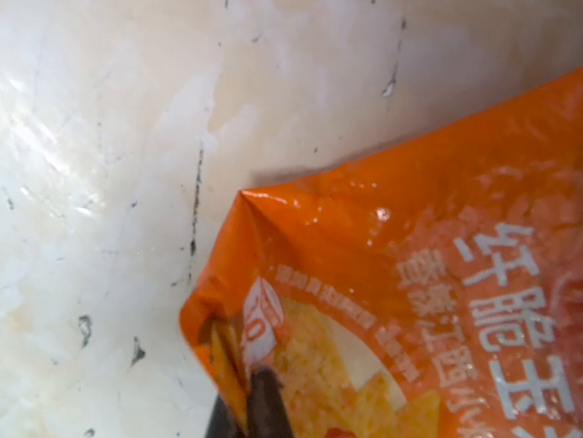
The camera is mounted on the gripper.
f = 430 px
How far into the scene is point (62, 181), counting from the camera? ~94 millimeters
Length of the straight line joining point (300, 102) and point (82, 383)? ~87 millimeters
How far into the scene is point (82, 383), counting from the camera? ~112 millimeters
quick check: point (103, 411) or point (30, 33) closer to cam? Point (30, 33)
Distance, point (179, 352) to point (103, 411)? ~25 millimeters
